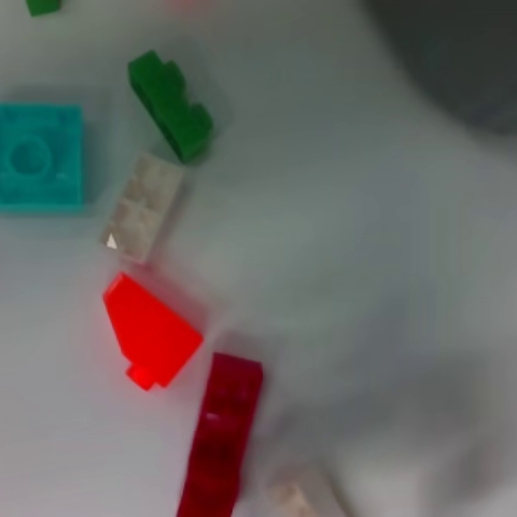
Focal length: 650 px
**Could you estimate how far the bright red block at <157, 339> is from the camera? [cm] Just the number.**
19.1

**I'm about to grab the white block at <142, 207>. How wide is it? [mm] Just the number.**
15

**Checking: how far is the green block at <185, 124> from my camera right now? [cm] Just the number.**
19.9

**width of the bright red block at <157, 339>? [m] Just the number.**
0.019

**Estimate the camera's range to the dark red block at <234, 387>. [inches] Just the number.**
7.6

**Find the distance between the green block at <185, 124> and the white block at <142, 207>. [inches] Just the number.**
1.1

